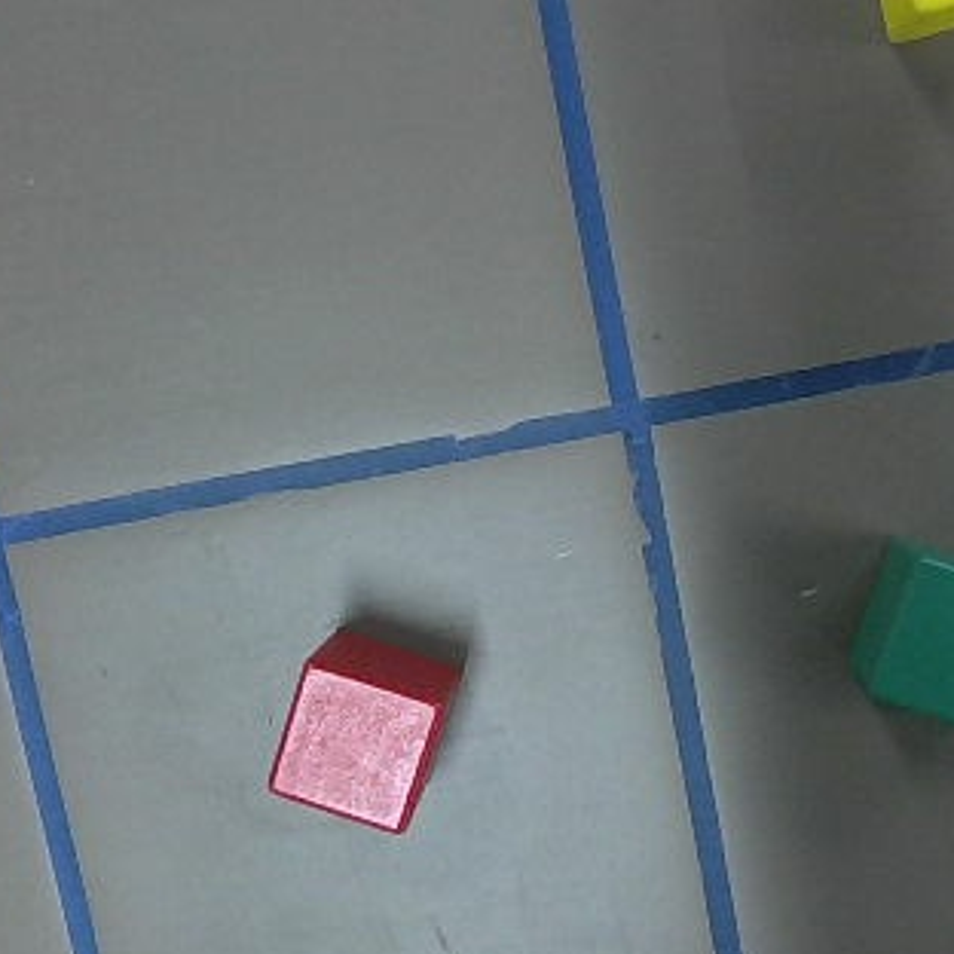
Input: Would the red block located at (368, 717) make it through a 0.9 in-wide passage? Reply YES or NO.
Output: NO
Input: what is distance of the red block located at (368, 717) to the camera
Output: 18.4 in
